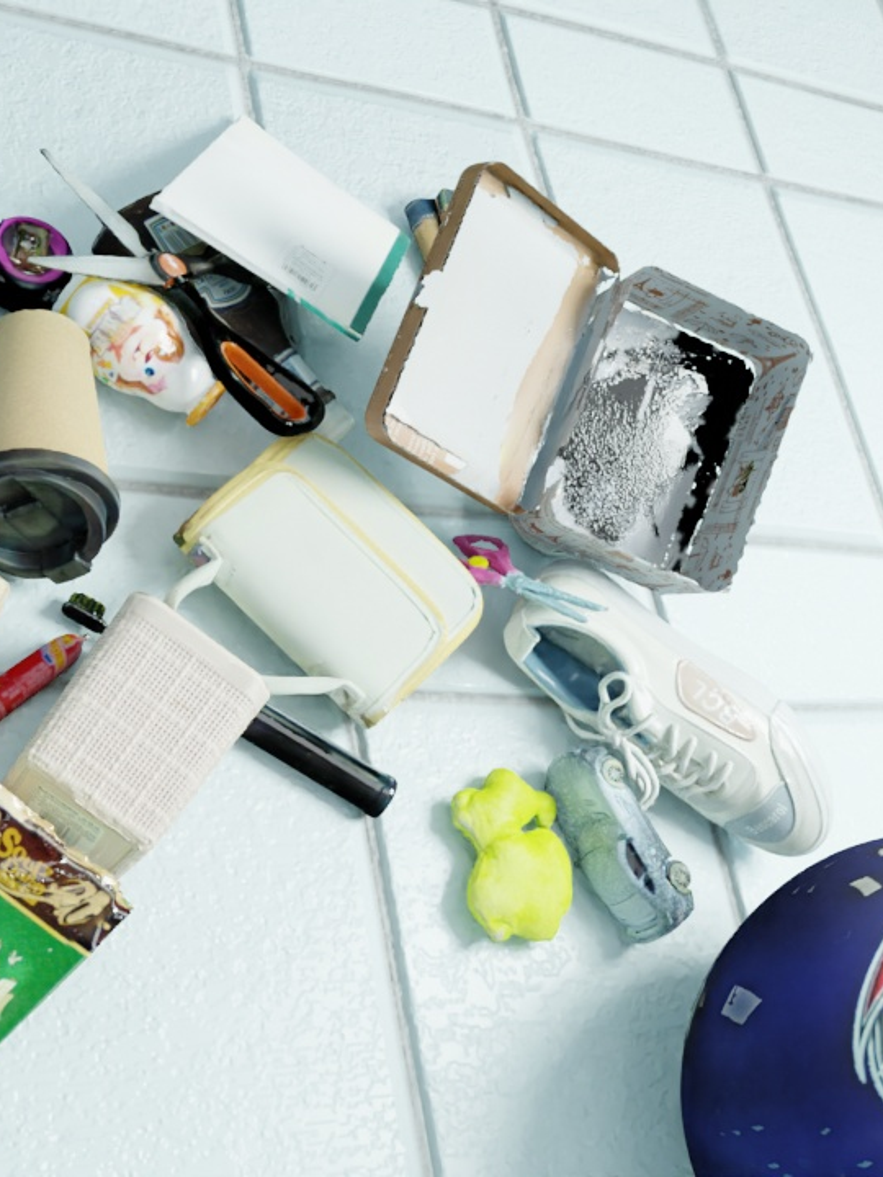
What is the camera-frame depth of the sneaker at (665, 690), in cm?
91.7
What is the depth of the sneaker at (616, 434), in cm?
103.3
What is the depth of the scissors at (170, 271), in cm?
89.4
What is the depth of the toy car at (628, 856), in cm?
88.6
